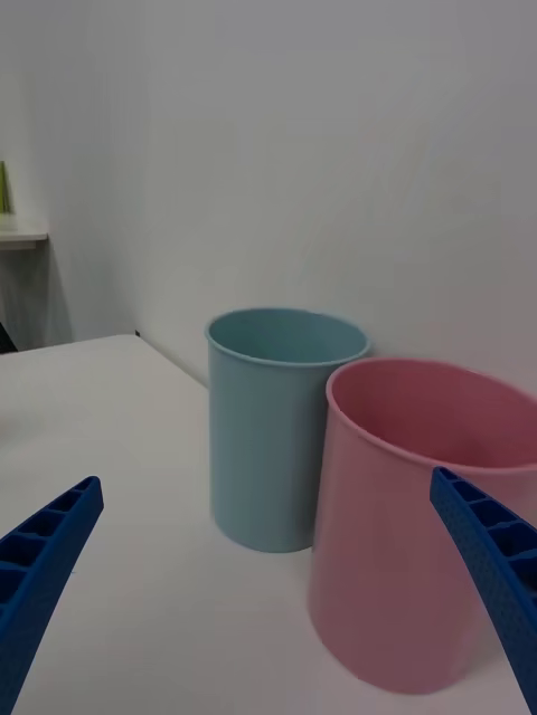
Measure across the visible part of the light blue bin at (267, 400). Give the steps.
Actual size ≈ 26.4 cm
Edges: (287, 310), (287, 551)
Size in the image = 551 - 310 = 241 px
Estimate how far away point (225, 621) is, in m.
0.39
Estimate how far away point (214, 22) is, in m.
0.59
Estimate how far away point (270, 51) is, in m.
0.52
